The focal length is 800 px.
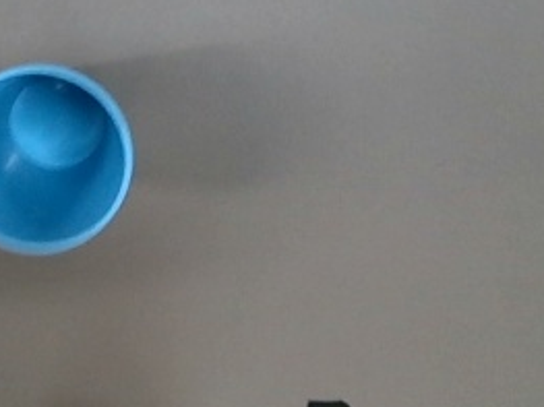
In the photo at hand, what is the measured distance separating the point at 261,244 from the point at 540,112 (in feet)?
0.568

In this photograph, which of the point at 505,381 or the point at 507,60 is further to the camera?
the point at 505,381

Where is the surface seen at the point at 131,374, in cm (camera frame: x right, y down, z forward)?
(-8.5, 10.2, 48.2)

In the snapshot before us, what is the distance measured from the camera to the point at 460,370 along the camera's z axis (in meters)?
0.516

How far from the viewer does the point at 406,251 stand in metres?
0.489

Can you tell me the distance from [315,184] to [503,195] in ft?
0.356

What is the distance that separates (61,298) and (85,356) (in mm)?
39

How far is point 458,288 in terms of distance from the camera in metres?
0.501

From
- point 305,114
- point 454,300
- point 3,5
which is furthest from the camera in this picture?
point 454,300

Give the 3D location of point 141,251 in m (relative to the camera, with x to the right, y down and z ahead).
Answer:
(-0.076, 0.027, 0.463)

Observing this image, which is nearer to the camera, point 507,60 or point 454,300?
point 507,60

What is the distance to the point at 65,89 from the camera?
428mm

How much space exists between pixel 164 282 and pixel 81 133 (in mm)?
100

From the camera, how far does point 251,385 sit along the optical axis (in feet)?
1.628

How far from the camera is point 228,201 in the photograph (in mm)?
463

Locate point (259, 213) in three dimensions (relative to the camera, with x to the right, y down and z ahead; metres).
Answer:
(-0.009, 0.005, 0.468)

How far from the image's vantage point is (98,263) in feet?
1.510

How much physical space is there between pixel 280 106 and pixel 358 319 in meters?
0.137

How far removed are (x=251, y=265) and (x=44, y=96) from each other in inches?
6.07

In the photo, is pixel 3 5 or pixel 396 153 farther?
pixel 396 153

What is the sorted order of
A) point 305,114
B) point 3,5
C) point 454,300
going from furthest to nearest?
1. point 454,300
2. point 305,114
3. point 3,5

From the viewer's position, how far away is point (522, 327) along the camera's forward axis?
51.5cm

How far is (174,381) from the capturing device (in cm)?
48.8
